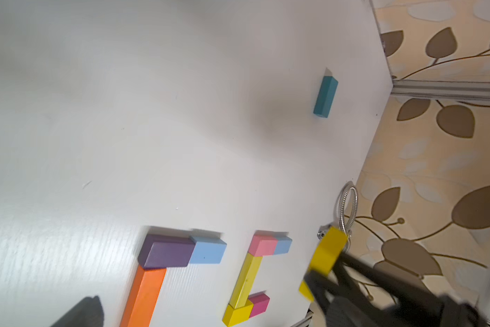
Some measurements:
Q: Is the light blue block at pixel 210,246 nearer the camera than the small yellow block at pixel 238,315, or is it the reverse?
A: The light blue block
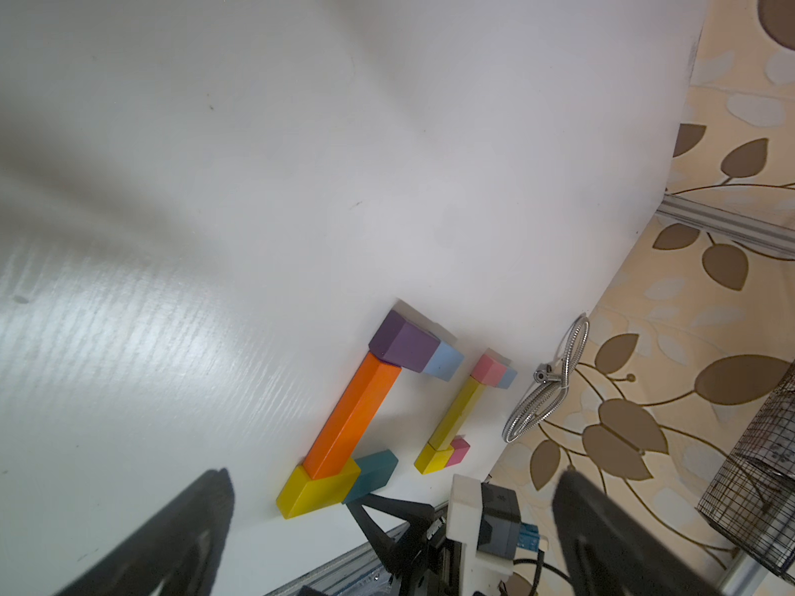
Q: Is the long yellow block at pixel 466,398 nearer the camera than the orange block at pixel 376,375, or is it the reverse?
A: The orange block
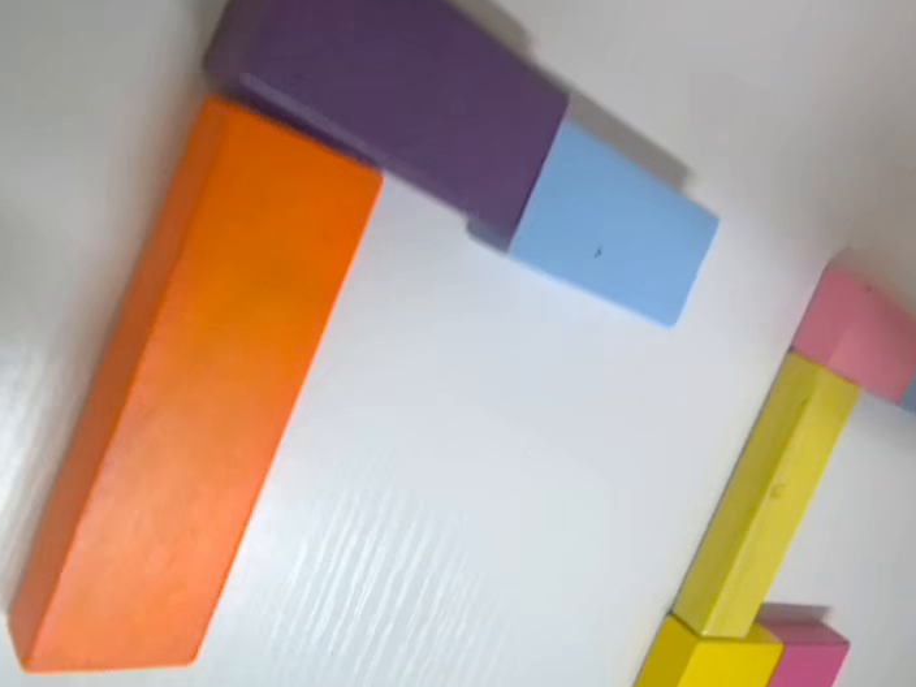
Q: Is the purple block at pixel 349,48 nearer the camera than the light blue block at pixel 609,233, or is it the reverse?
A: The purple block
